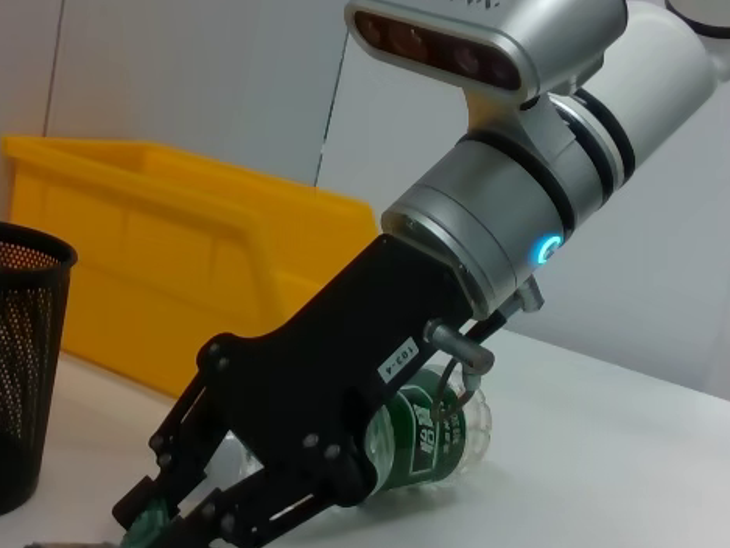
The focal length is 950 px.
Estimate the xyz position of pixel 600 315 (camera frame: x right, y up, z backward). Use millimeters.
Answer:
(212, -37, -878)

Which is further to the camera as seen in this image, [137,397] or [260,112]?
[260,112]

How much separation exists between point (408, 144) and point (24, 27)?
1.460 ft

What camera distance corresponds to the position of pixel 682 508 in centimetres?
55.3

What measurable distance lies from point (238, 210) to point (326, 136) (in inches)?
18.56

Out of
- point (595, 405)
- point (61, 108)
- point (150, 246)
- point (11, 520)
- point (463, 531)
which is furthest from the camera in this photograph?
point (595, 405)

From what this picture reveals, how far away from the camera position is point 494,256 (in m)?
0.33

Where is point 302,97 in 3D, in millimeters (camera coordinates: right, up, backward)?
(-58, 164, -875)

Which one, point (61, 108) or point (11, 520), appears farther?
point (61, 108)

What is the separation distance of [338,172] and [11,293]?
24.40 inches

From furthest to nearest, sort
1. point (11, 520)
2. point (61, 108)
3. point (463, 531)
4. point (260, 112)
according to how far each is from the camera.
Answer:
point (260, 112) → point (61, 108) → point (463, 531) → point (11, 520)

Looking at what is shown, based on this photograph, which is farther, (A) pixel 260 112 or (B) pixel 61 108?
(A) pixel 260 112

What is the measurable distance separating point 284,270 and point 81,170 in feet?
0.51

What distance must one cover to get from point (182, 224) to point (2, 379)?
16.7 cm

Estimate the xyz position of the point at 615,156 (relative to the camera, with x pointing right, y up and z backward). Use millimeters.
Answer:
(92, 43, -356)

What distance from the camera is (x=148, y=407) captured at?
516 mm

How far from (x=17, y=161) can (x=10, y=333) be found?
0.761 feet

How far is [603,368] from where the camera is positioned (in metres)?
0.82

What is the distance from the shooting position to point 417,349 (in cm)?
32.2

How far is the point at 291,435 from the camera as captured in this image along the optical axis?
31.2cm

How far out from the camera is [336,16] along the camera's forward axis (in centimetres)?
88.7

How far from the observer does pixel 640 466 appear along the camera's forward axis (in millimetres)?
604

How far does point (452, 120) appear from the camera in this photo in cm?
90.0
